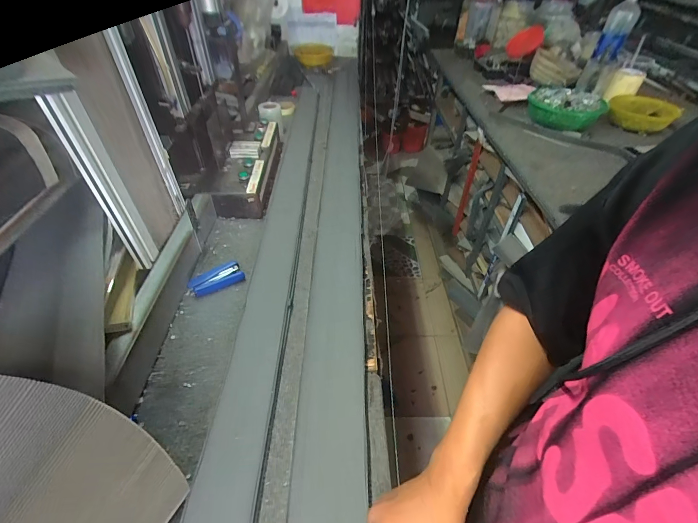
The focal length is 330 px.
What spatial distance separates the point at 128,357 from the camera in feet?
1.743

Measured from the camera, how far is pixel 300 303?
2.228 feet

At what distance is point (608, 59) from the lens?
1.101m

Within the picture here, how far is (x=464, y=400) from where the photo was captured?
403 mm

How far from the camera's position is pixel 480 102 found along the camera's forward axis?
1168 millimetres

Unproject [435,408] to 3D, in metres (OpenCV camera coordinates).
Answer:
(0.372, 0.640, 1.416)

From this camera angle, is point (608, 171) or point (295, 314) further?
point (608, 171)

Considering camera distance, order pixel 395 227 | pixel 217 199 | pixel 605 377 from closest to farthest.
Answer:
pixel 605 377
pixel 217 199
pixel 395 227

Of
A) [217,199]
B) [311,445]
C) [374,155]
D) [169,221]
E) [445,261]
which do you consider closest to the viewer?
[311,445]

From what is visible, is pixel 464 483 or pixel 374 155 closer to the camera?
pixel 464 483

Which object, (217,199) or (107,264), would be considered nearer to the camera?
(107,264)

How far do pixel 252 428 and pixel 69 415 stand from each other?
235 mm

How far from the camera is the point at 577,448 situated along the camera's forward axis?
23.9cm

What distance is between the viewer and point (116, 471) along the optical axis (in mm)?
356

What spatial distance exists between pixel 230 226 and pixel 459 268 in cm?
123.0

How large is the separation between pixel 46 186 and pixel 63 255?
9.7 centimetres

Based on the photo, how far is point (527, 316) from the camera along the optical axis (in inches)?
15.99

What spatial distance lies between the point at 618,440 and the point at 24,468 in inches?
19.43

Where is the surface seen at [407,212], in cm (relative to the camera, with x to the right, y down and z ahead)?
(41.4, -34.7, 232.7)

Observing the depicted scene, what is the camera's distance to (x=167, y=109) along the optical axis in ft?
2.414

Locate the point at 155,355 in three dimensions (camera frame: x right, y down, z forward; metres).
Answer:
(-0.340, 0.166, 0.577)

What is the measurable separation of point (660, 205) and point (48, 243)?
2.185ft

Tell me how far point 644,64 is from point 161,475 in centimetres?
177.3
